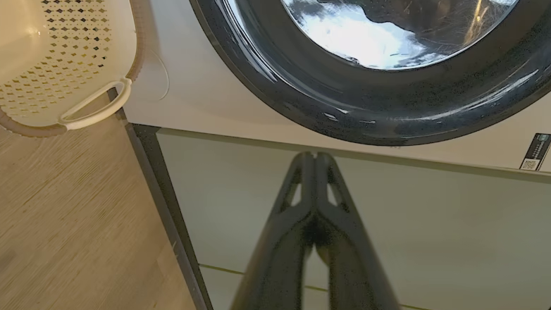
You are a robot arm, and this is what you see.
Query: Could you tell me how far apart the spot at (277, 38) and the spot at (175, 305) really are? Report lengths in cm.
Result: It's about 83.1 cm.
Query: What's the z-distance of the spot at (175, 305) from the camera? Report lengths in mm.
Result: 1000 mm.
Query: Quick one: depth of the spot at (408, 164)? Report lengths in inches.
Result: Looks like 20.4 in.
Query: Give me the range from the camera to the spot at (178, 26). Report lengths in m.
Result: Somewhere near 0.498 m.
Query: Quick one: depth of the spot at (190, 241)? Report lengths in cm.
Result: The camera is 86.1 cm from the spot at (190, 241).
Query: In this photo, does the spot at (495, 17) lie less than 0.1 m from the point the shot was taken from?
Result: No
